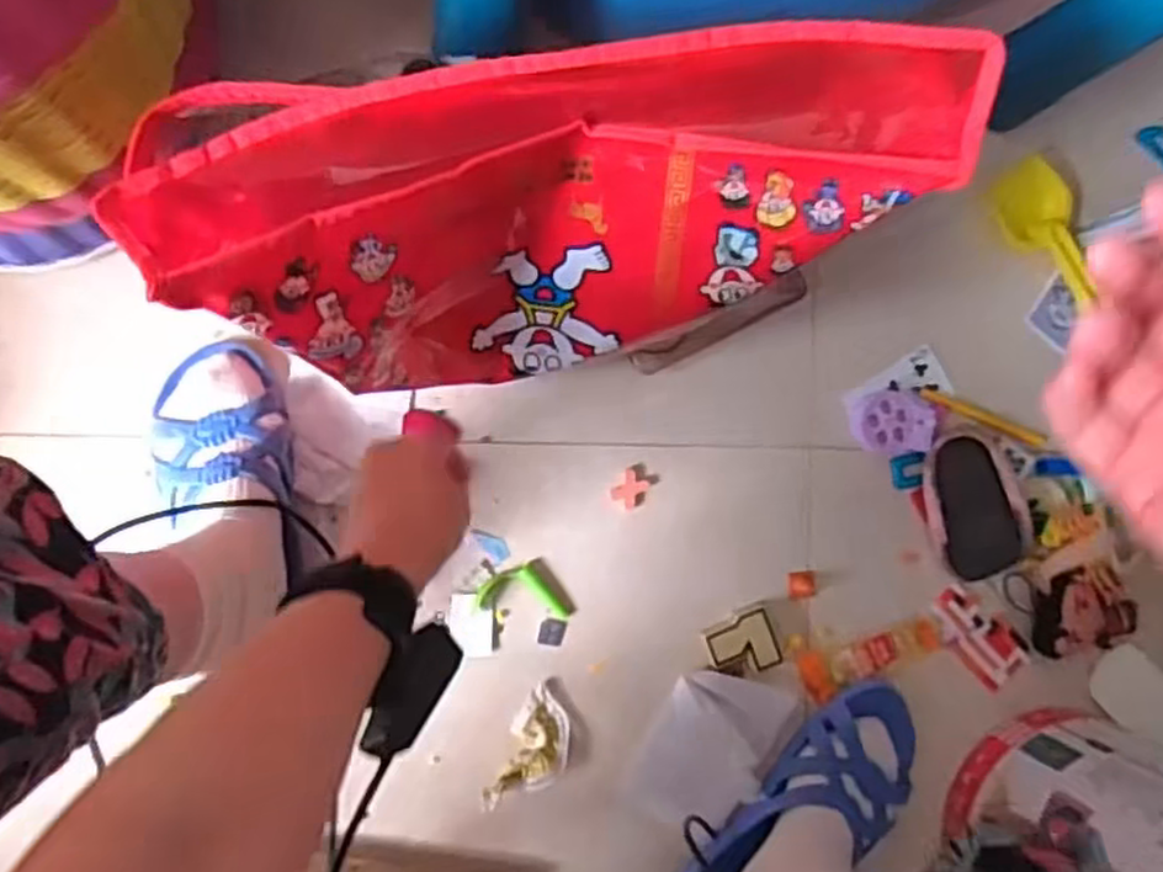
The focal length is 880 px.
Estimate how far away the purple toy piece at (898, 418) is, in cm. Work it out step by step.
Endpoints: (849, 422), (938, 422)
Real size ≈ 7.6 cm
Apparent size = 938 − 849 = 89 px
Distance from the camera = focal length × real size / apparent size = 880 × 7.6 / 89 = 75.1 cm
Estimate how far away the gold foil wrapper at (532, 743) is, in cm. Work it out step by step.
Endpoints: (549, 678), (492, 808)
Real size ≈ 11.4 cm
Apparent size = √((549 − 492)² + (808 − 678)²) = 142 px
Distance from the camera = focal length × real size / apparent size = 880 × 11.4 / 142 = 70.6 cm
